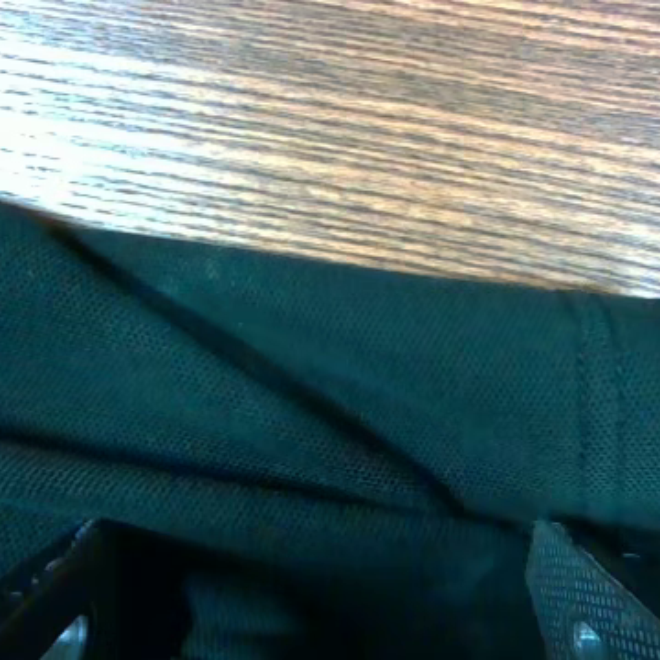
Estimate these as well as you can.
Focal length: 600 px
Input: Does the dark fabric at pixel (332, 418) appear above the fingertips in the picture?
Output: yes
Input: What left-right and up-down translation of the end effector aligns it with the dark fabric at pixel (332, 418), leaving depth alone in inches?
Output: 0.1 inches left, then 0.6 inches up
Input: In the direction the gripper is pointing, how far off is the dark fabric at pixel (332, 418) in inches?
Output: 0.5 inches
